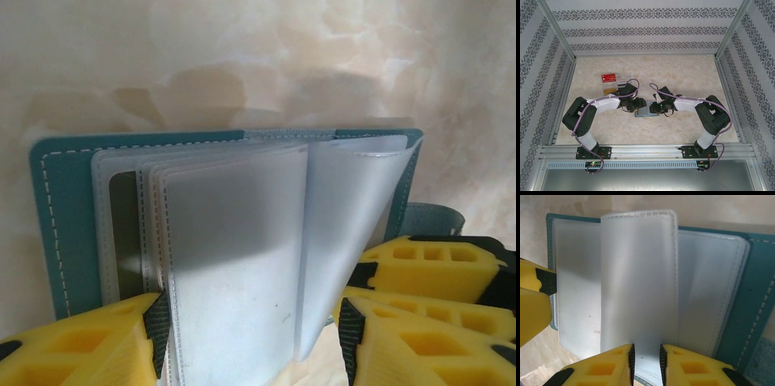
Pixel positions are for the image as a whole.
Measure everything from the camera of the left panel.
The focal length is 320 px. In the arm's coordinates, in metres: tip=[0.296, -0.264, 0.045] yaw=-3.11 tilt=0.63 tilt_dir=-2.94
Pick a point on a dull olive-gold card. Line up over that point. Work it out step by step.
Dull olive-gold card: at (125, 233)
Going straight down, the gripper lands at: (234, 290)
Error right in the picture ~ -0.028 m
Error up in the picture ~ 0.026 m
Picture right, in the arm's axes = (cos(yaw), sin(yaw)) = (cos(-3.11), sin(-3.11)) = (-1.000, -0.032)
Picture up, in the arm's axes = (-sin(yaw), cos(yaw)) = (0.032, -1.000)
Move = error right * picture right + error up * picture up = -0.028 * (-1.000, -0.032) + 0.026 * (0.032, -1.000) = (0.029, -0.025) m
Target = tip + move = (0.296, -0.264) + (0.029, -0.025) = (0.325, -0.289) m
Length of the move = sqrt(0.029**2 + (-0.025)**2) = 0.038 m
Lined up before moving (within 0.02 m)? 0.038 >= 0.02, so no
